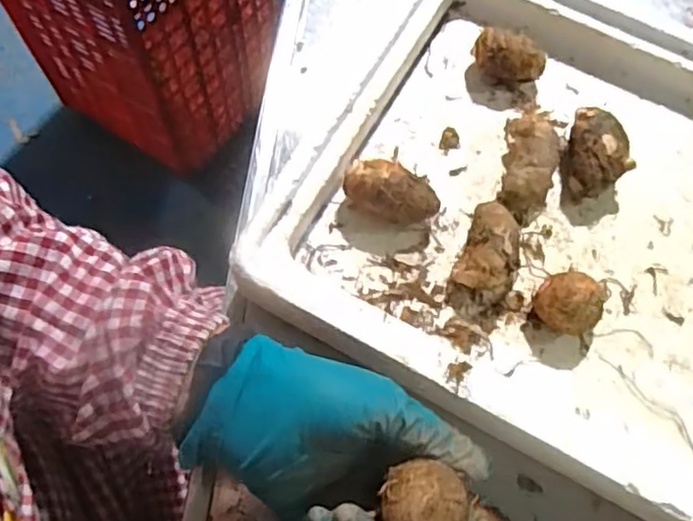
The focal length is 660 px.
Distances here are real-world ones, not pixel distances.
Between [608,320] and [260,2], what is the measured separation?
3.183 feet

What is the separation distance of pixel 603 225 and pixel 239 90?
0.979m

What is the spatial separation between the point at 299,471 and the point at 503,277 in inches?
6.57

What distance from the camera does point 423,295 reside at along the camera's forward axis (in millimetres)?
400

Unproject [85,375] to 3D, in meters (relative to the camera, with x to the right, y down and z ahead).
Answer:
(-0.120, 0.053, 0.299)

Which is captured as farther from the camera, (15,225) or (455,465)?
(15,225)

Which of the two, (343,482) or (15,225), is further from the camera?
(15,225)

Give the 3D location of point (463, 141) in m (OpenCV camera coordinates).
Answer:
(0.077, -0.078, 0.443)

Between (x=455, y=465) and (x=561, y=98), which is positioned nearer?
(x=455, y=465)

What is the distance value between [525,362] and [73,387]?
0.247 m

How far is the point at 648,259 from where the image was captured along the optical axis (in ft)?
1.370

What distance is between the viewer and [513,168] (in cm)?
41.6

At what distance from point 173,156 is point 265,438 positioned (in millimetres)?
1074

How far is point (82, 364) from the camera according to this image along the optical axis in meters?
0.298

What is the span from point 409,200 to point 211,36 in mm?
838

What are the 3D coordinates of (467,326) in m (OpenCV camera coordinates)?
(0.071, 0.039, 0.391)

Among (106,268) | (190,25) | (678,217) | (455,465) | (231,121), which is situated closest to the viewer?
(455,465)

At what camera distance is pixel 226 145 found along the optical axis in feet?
4.405

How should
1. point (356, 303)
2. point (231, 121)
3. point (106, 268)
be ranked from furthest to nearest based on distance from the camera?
point (231, 121) > point (356, 303) > point (106, 268)

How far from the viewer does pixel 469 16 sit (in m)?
0.487

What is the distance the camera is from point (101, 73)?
115.1 centimetres

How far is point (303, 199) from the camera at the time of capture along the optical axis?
0.397 m

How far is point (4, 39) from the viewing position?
1.507m
